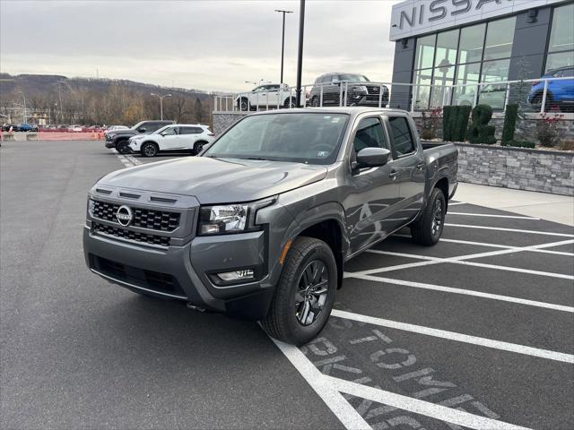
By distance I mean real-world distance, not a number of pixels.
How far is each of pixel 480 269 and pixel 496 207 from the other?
4.86 metres

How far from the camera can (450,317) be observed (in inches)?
156

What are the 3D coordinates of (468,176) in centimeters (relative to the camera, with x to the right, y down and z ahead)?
(569, -119, 1353)

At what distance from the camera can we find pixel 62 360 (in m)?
3.14

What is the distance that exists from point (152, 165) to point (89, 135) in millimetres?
54133

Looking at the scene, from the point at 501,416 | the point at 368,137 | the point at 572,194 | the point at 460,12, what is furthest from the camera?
the point at 460,12

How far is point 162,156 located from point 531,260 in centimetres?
1927

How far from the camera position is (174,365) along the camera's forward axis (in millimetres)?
3102

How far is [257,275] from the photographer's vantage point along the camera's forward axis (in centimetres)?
283

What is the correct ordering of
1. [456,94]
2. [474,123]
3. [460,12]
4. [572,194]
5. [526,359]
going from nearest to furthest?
[526,359]
[572,194]
[474,123]
[456,94]
[460,12]

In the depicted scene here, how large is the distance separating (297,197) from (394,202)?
6.39 ft

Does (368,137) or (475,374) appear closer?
(475,374)

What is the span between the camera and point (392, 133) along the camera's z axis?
4.89 m

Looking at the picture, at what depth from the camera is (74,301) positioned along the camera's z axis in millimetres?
4160

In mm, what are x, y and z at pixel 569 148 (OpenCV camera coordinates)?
(7389, -1745, 11273)

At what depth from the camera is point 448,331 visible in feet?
12.1

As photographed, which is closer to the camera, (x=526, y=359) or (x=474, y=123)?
(x=526, y=359)

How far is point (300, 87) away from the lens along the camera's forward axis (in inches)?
638

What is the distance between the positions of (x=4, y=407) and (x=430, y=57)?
2485 cm

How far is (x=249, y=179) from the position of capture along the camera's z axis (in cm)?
310

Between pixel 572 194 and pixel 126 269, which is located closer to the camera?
pixel 126 269

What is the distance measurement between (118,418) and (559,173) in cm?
1192

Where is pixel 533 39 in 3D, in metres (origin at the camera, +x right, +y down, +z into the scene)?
(10.30, -7.34, 18.06)
